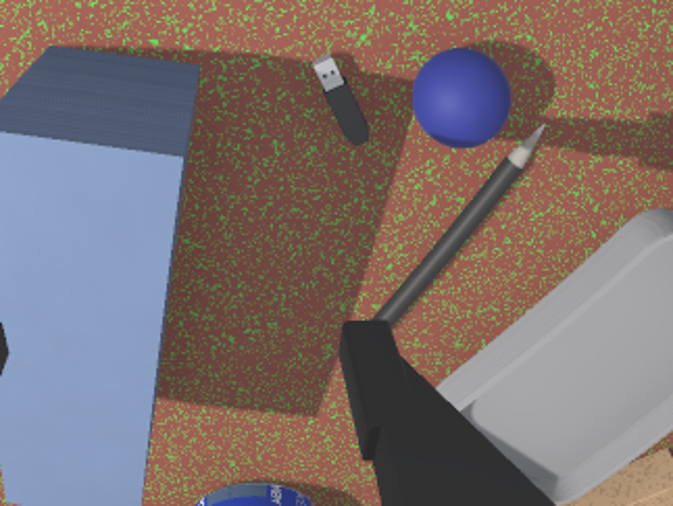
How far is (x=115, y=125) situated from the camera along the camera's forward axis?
7.58 inches

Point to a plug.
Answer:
(342, 100)

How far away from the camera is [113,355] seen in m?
0.22

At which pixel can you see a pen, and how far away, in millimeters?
(459, 232), 306 millimeters

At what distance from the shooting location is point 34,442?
0.25 metres

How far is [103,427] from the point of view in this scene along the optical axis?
0.24 metres

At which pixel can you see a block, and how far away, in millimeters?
[82, 269], 202 millimeters

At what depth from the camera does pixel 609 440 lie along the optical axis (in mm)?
426

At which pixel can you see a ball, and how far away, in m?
[461, 98], 0.239 m

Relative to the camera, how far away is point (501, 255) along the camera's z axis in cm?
32.8

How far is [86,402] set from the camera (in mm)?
235
